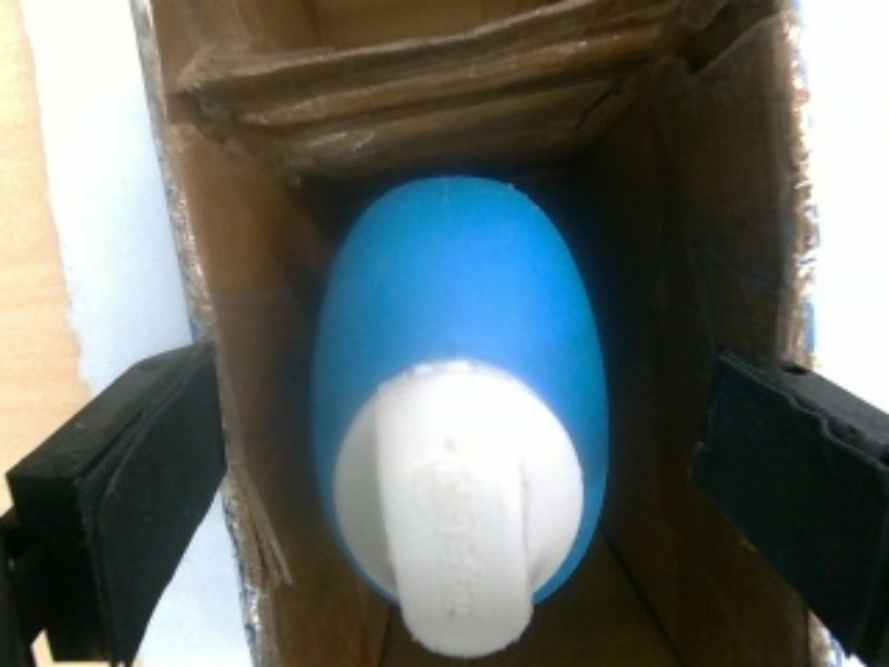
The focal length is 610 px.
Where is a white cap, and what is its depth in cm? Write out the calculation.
Pixel: (459, 479)
Opposite edges: (378, 393), (534, 588)
Apparent span = √((534 - 378)² + (588 - 393)²) = 250 px
Physical span ≈ 3.1 cm
Depth = focal length × physical span / apparent span = 610 × 3.1 / 250 = 7.6 cm
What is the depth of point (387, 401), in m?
0.080
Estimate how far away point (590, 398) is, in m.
0.099
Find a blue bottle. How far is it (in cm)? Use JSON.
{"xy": [462, 401], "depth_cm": 7.6}
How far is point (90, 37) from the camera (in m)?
0.275
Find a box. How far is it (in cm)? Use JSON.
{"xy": [615, 104], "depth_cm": 15.5}
